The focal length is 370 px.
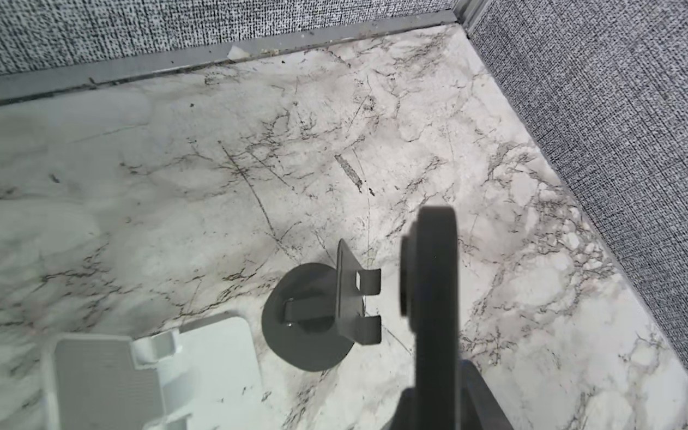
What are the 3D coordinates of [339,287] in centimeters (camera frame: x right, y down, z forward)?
(0.0, 4.3, 23.9)

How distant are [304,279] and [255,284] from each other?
39 mm

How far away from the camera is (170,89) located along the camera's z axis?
38.2 centimetres

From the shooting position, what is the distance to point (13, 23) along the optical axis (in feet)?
1.136

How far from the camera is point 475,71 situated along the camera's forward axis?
1.669 ft

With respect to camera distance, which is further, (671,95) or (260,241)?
(671,95)

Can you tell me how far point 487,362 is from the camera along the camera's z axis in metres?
0.359

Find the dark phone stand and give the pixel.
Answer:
[358,301]

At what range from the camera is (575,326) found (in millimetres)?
399

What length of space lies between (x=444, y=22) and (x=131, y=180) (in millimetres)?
464

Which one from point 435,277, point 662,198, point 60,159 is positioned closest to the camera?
point 435,277

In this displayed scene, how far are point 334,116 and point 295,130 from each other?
0.047m

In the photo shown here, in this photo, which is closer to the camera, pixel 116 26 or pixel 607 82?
pixel 116 26

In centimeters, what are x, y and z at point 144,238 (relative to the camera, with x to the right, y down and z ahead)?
(-14.9, 1.7, 33.1)

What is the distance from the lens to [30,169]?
0.333 metres

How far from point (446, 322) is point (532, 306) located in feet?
1.317

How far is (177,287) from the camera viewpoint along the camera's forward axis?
32.4 centimetres

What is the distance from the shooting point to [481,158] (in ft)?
1.487
